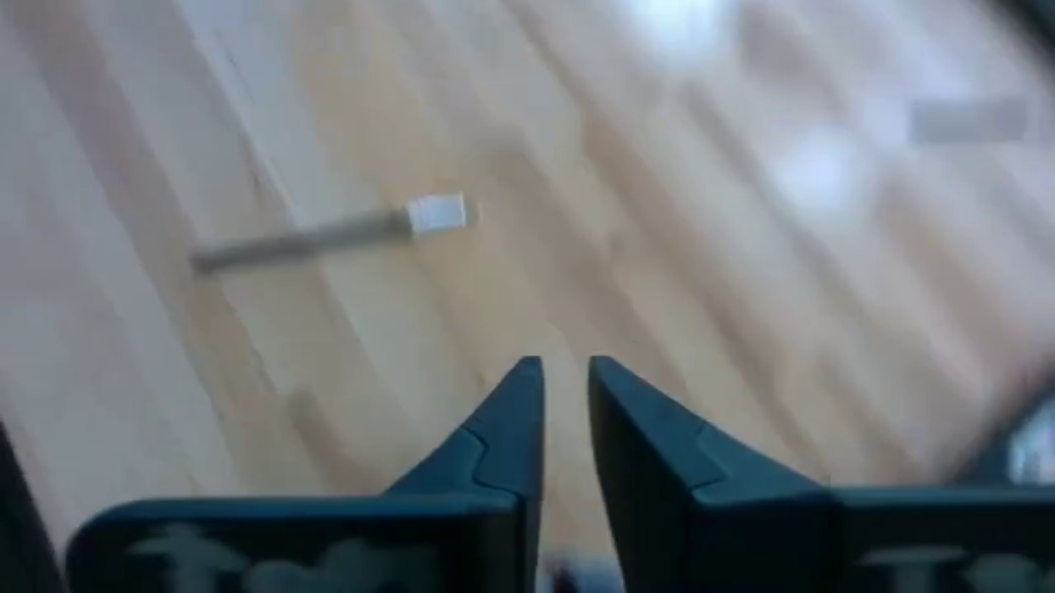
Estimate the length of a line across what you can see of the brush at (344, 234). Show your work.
Real size ≈ 13.6 cm
Edge pixels: (196, 270), (467, 206)
Size in the image = √((467 − 196)² + (270 − 206)²) = 278 px
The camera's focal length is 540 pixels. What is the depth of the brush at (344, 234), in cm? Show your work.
Depth = focal length × real size / size in the image = 540 × 13.6 / 278 = 26.4 cm
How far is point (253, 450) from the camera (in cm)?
23.6
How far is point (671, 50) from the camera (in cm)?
35.8
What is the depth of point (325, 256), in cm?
27.0
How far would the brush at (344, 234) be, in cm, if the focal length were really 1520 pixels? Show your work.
Depth = focal length × real size / size in the image = 1520 × 13.6 / 278 = 74.4 cm
